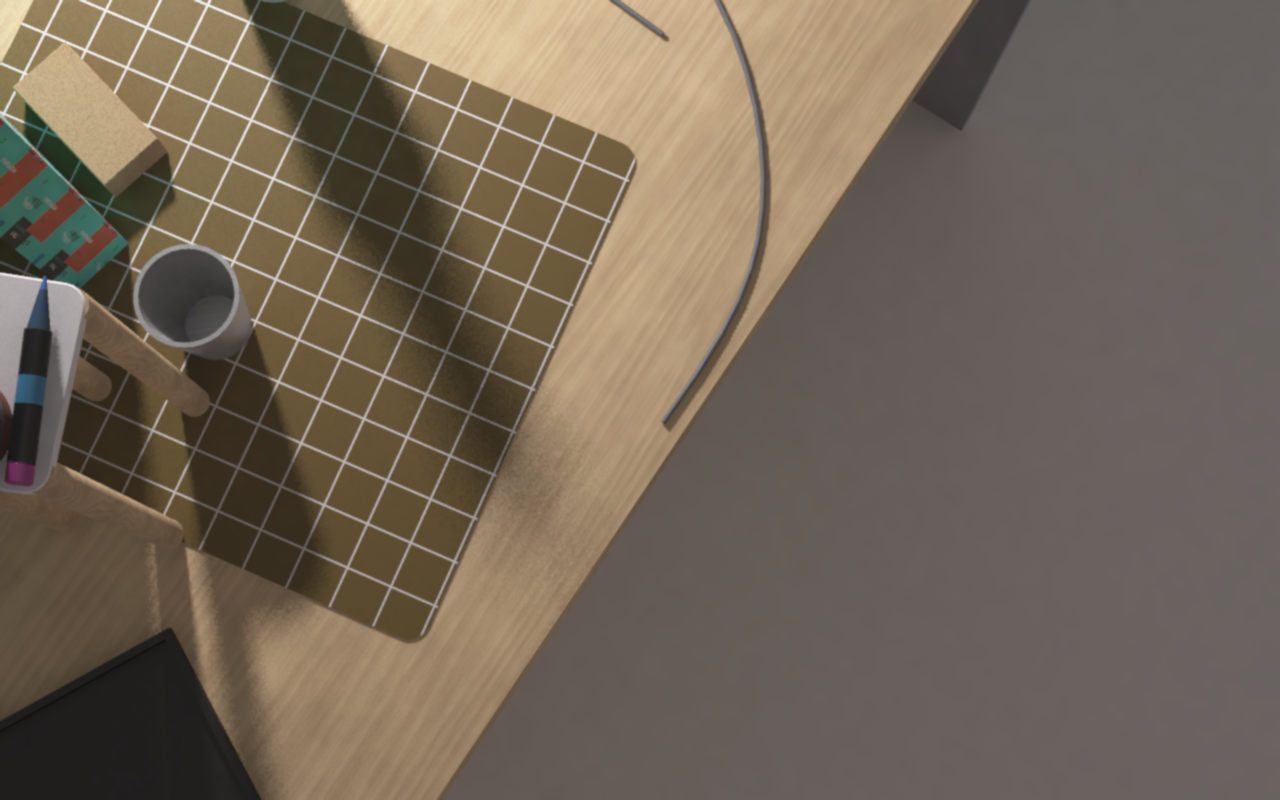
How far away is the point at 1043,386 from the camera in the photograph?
2.212 m

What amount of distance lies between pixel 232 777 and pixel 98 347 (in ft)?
1.099

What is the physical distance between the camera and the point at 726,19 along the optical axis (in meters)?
1.390

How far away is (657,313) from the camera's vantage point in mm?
1359

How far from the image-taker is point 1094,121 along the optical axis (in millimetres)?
2264

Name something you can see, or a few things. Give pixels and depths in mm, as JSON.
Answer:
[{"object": "box", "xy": [90, 119], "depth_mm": 1350}, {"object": "marker", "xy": [30, 393], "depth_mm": 1030}]

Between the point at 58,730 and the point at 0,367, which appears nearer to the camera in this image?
the point at 0,367

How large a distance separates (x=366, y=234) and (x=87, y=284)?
0.192 m

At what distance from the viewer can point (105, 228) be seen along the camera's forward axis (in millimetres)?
1316

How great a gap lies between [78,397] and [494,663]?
13.10 inches

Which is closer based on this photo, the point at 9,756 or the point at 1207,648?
the point at 9,756

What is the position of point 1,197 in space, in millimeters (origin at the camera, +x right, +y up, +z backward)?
(-371, 118, -1167)

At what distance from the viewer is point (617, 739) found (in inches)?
84.51

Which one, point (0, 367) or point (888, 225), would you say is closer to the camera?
point (0, 367)

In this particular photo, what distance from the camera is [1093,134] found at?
2.261 m

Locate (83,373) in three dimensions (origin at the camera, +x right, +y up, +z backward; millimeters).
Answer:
(-356, 17, -1283)

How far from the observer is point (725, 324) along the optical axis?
1353 mm

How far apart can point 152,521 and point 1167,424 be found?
1.303m
